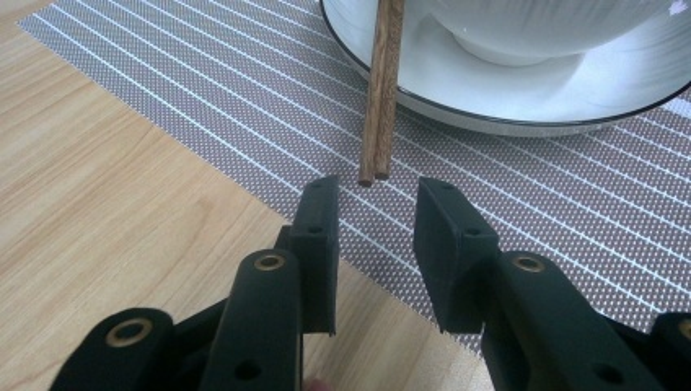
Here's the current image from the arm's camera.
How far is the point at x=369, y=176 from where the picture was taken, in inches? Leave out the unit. 3.9
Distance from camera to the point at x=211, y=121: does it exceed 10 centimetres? Yes
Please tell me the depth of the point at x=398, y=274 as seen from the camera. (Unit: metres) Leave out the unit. 0.133
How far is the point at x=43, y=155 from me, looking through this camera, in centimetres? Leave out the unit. 16.9
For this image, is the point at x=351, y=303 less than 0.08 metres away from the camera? No
